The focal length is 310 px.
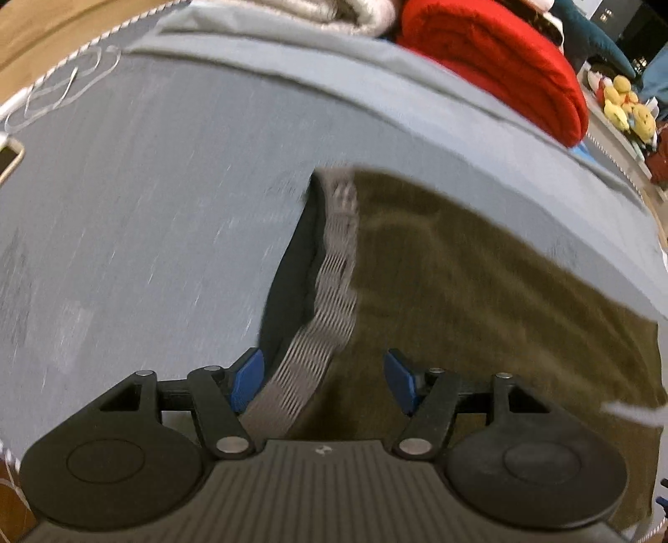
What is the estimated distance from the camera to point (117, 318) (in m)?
0.262

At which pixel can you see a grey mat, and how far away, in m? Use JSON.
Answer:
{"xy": [146, 209], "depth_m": 0.313}

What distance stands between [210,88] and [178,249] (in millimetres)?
304

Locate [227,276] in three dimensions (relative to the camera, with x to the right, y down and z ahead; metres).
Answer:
(-0.104, -0.007, 0.310)

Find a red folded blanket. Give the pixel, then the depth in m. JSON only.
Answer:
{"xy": [501, 54], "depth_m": 0.468}

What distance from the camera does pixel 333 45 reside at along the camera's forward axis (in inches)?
19.60

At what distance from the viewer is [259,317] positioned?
0.301 m

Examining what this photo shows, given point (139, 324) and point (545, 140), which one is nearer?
point (139, 324)

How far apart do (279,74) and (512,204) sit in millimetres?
471

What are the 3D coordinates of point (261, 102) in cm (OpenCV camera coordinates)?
(-10.4, -28.4, 41.7)

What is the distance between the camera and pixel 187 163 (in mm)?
350

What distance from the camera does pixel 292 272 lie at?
0.324 m

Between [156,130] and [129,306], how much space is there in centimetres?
26.4

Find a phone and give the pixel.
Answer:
(8, 158)

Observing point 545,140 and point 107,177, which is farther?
point 545,140

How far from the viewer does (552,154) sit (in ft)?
1.878

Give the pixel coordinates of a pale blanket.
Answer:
(326, 12)

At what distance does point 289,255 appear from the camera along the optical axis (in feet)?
1.088

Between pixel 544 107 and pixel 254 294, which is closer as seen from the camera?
pixel 254 294

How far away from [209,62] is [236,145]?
0.250 metres

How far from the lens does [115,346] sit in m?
0.251
